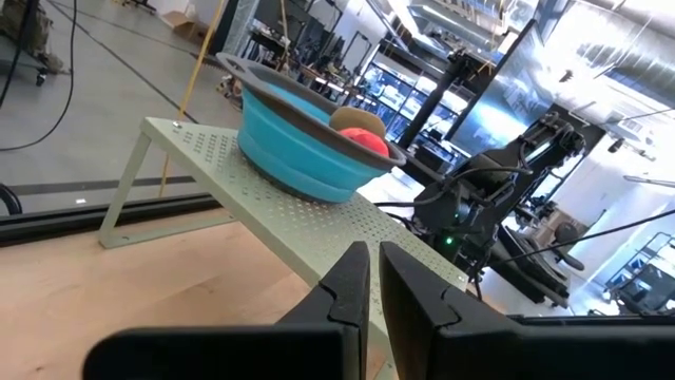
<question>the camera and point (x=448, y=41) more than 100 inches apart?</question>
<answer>yes</answer>
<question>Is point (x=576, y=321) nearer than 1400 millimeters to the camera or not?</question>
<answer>yes</answer>
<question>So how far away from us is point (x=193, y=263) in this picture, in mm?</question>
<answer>407 millimeters.</answer>
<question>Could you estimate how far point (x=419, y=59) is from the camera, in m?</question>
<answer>Estimated at 4.38 meters.</answer>
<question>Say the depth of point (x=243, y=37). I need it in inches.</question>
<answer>It's roughly 182 inches from the lens.</answer>
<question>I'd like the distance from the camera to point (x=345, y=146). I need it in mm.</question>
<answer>Looks like 290 millimeters.</answer>
